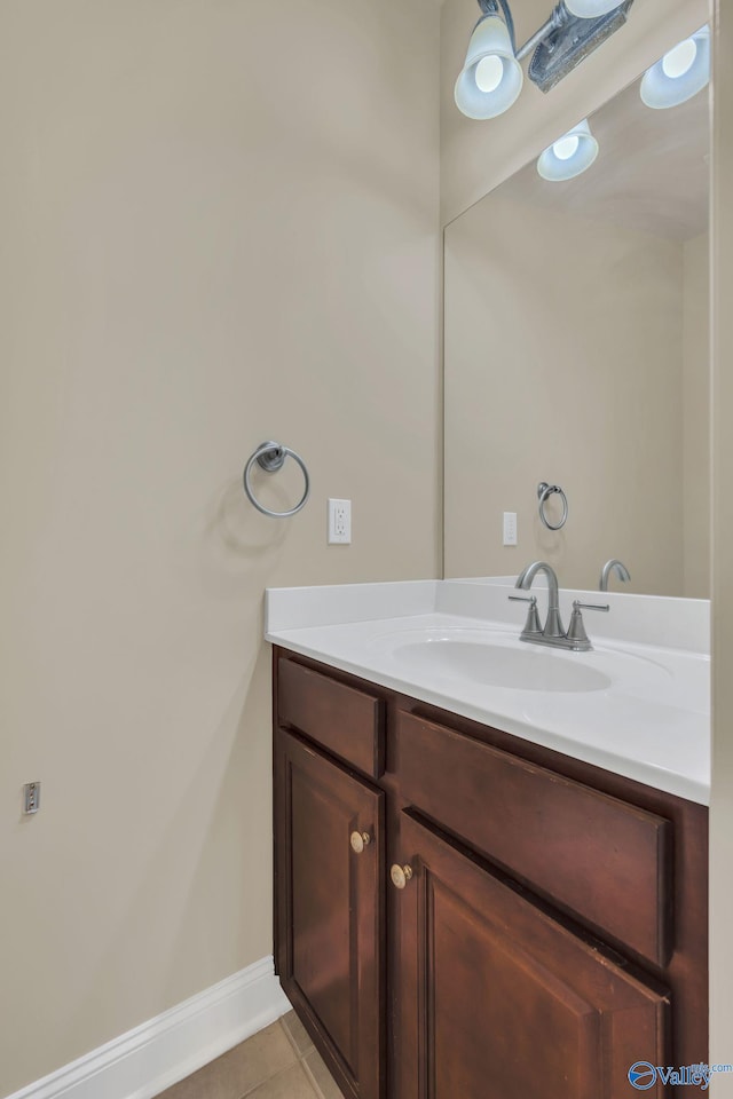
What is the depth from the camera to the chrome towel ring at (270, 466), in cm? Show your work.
Edge pixels: (274, 441), (274, 519)
Real size across the line of sight: about 18.6 cm
Size in pixels = 519 - 441 = 78 px
Focal length: about 520 px
Depth = focal length * real size / size in pixels = 520 * 18.6 / 78 = 124.0 cm
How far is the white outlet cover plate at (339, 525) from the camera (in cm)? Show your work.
Edge pixels: (339, 499), (339, 545)
Real size across the line of sight: about 12.2 cm
Size in pixels = 545 - 499 = 46 px
Depth = focal length * real size / size in pixels = 520 * 12.2 / 46 = 137.9 cm
